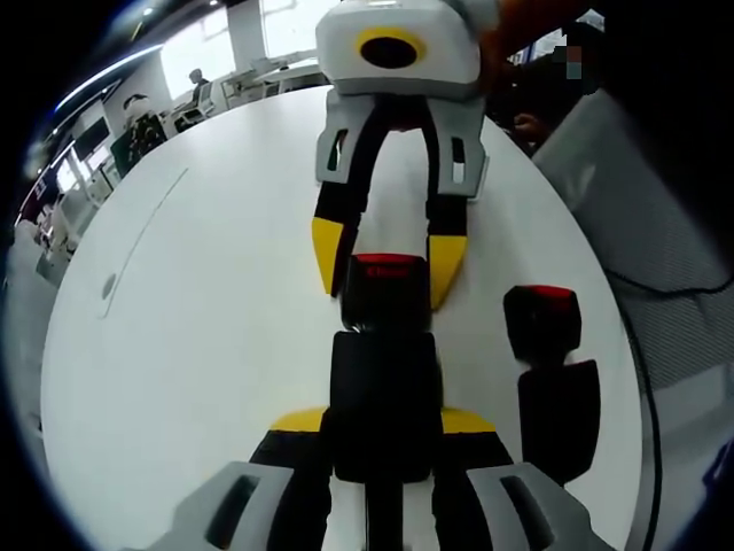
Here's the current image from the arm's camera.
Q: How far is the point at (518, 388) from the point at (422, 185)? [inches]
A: around 7.6 in
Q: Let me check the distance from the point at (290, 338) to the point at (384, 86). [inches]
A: around 6.3 in
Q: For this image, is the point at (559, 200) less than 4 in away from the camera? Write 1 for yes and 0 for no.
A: 0
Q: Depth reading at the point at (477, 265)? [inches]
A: around 6.7 in
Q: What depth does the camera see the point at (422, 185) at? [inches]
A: around 8.6 in
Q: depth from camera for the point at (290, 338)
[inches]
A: around 5.7 in
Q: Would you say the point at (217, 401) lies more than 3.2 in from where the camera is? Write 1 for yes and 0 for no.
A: 1
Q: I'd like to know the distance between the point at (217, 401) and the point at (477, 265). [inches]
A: around 8.2 in
